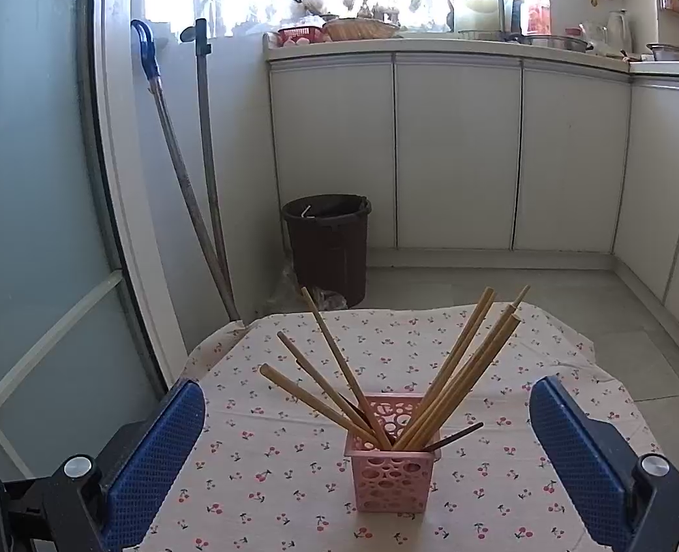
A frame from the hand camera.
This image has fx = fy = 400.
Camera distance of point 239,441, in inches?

approximately 17.2 inches

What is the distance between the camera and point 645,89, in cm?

approximately 87.3 centimeters

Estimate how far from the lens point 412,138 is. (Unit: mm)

approximately 1193 millimeters

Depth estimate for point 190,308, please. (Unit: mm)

approximately 804 millimeters

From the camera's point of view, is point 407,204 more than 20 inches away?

yes

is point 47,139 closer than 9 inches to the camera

no

